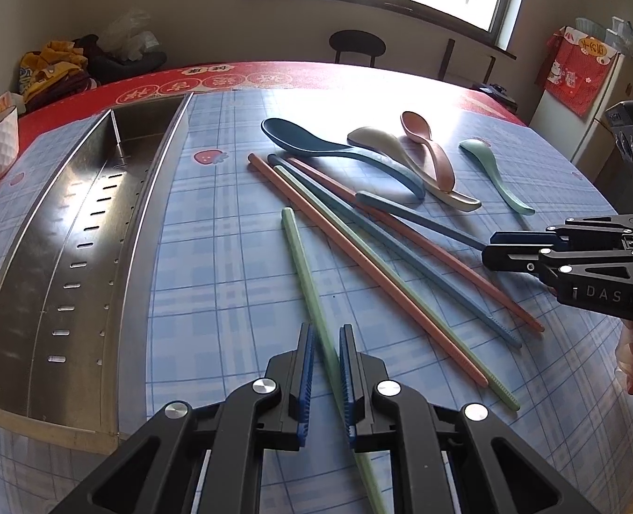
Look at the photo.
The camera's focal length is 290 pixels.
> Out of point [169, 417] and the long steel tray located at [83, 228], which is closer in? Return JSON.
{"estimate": "point [169, 417]"}
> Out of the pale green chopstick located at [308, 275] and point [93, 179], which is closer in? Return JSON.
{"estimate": "pale green chopstick located at [308, 275]"}
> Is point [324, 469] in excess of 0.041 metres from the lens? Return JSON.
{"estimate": true}
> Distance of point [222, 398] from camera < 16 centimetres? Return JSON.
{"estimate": true}
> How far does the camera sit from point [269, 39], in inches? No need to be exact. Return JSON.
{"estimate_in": 37}
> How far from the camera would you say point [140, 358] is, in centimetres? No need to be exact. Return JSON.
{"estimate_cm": 10}
